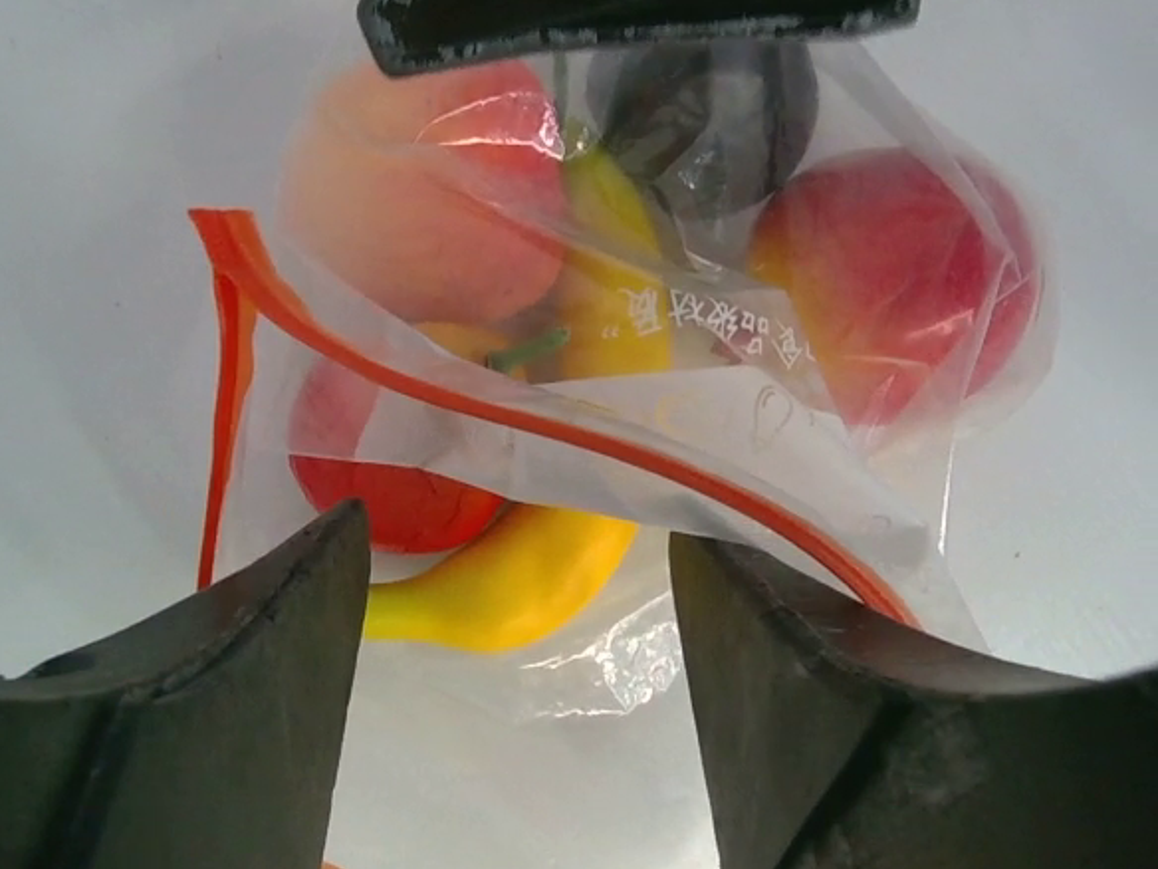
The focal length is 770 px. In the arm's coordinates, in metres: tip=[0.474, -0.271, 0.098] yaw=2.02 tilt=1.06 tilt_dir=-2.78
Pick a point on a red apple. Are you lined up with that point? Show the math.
Red apple: pixel (891, 270)
Going straight down, the gripper lands at: (496, 529)
Gap right in the picture ~ 0.092 m
Gap up in the picture ~ 0.060 m
Picture right, in the arm's axes = (cos(yaw), sin(yaw)) = (cos(2.02), sin(2.02)) = (-0.434, 0.901)
Picture up, in the arm's axes = (-sin(yaw), cos(yaw)) = (-0.901, -0.434)
Move = gap right * picture right + gap up * picture up = 0.092 * (-0.434, 0.901) + 0.060 * (-0.901, -0.434) = (-0.094, 0.057) m
Goal = tip + move = (0.474, -0.271) + (-0.094, 0.057) = (0.380, -0.214) m
Length of the move = sqrt((-0.094)**2 + 0.057**2) = 0.110 m
Lined up (within 0.02 m)? 0.110 >= 0.02, so no
